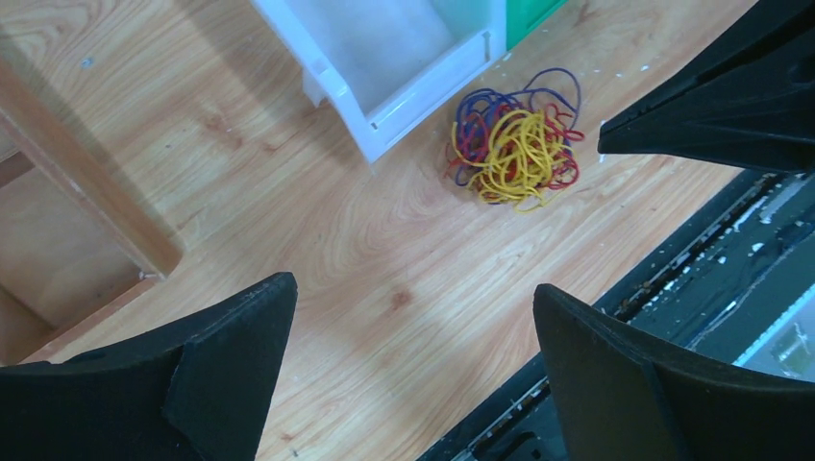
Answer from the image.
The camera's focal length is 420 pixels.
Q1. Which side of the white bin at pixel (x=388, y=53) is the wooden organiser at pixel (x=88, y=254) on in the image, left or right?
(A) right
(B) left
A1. B

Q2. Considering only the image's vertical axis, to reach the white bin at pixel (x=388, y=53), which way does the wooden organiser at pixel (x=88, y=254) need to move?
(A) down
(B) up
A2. B

